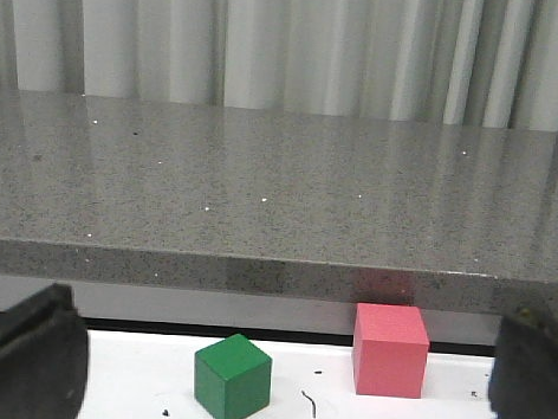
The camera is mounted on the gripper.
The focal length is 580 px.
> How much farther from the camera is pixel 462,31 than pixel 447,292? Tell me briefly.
Just about 50.5 centimetres.
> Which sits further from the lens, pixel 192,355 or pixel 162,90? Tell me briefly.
Pixel 162,90, by depth.
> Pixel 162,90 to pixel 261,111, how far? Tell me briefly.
~20.6 centimetres
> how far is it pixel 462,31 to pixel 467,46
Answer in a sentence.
It comes to 3.0 centimetres.
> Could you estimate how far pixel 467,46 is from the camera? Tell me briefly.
Somewhere near 107.5 centimetres.
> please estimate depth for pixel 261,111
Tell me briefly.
113.0 centimetres, roughly.
